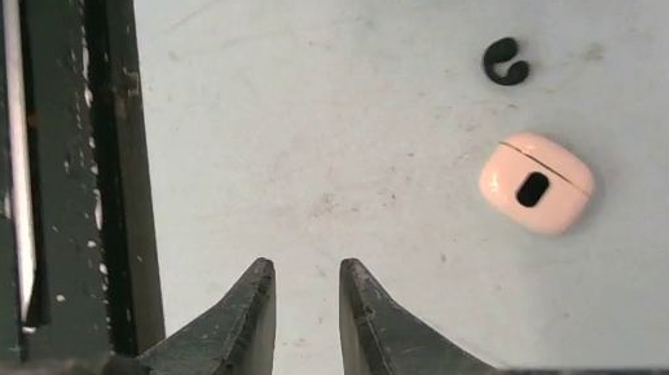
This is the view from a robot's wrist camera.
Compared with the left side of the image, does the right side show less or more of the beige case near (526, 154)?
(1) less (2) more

2

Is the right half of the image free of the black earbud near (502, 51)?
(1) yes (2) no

2

